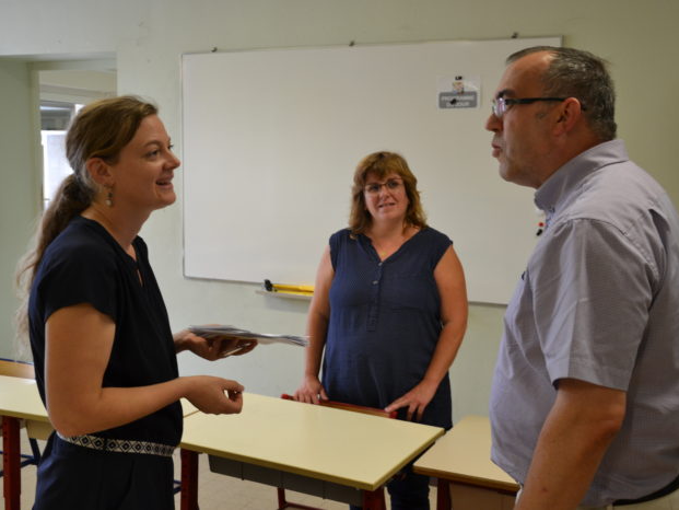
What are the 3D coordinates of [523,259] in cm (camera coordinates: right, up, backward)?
(93, -3, -345)

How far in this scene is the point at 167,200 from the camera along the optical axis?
62.1 inches

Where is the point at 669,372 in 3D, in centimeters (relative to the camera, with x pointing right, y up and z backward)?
(53, -19, -108)

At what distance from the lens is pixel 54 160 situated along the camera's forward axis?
16.8 ft

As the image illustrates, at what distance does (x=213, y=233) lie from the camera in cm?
423

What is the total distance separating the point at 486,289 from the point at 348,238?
113cm

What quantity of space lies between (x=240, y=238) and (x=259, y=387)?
3.05 feet

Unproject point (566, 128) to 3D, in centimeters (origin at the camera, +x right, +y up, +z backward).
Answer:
(39, 22, -118)

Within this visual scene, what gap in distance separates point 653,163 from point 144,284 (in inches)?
102

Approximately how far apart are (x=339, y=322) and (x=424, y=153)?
135cm

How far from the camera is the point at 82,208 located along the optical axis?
152 centimetres

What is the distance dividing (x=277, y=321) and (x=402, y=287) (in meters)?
1.70

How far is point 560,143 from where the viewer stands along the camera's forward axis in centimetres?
119

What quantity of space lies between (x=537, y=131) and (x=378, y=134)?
255 centimetres

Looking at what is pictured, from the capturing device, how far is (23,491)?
354 centimetres

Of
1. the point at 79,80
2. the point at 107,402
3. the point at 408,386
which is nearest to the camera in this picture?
the point at 107,402

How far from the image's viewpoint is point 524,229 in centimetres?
342

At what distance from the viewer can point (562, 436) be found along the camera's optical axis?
1.04 metres

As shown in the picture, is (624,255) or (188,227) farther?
(188,227)

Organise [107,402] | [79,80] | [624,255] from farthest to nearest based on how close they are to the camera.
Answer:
[79,80], [107,402], [624,255]

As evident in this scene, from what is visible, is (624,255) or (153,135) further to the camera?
(153,135)

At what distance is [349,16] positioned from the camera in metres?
3.73

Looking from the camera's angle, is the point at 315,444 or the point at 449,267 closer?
the point at 315,444
